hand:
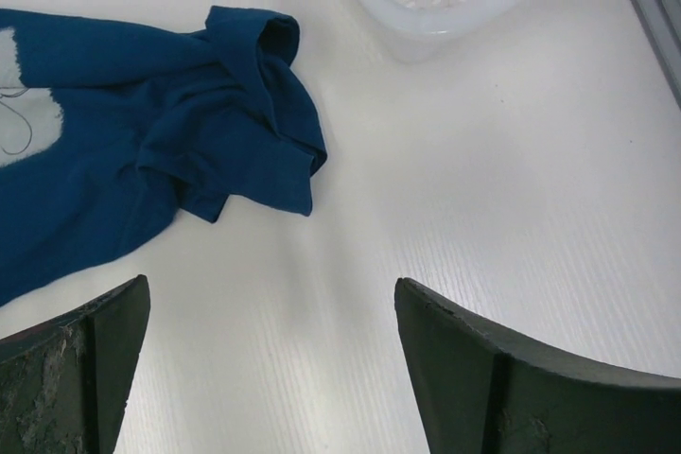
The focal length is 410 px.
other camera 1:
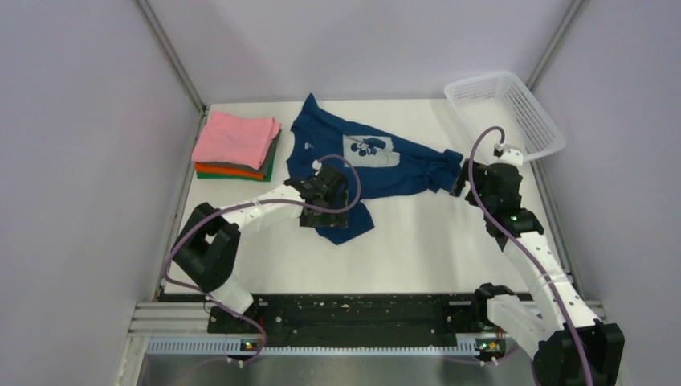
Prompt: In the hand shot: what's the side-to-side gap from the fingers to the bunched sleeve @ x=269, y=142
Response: Left by 0.005 m.

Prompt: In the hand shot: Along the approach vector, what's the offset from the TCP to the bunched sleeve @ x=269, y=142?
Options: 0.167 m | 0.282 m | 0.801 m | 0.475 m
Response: 0.167 m

